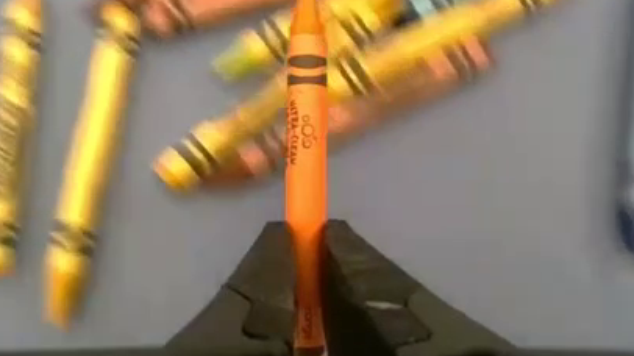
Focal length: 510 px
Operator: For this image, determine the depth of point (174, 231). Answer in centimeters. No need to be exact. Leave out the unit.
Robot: 14
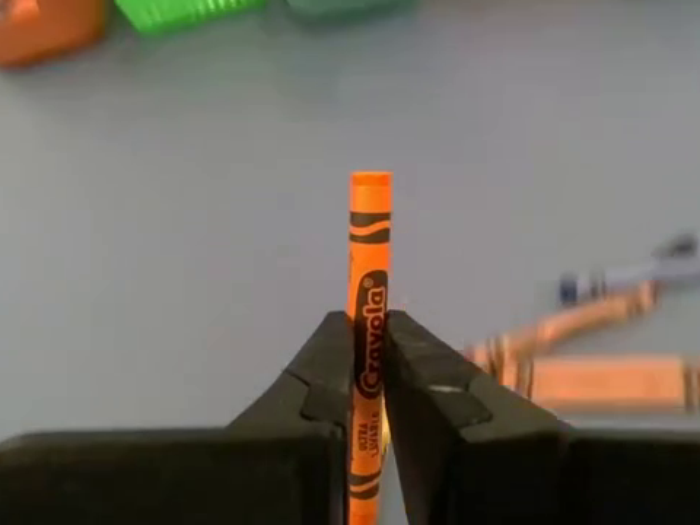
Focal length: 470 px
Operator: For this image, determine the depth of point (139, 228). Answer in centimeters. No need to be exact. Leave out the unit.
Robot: 24
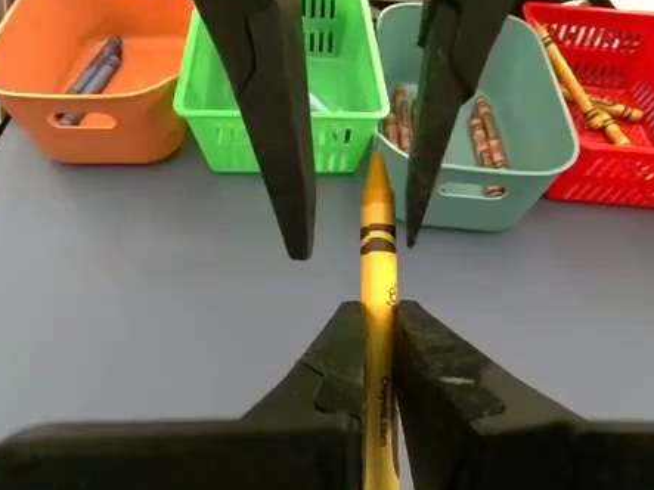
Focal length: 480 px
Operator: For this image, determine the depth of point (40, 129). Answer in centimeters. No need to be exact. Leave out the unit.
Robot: 26
